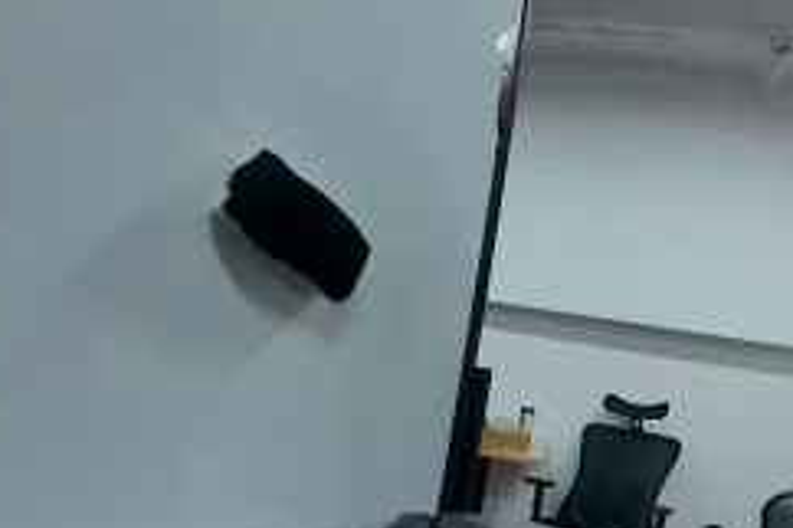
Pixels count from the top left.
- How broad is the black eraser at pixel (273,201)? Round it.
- 6 centimeters
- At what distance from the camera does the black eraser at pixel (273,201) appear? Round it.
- 31 centimeters
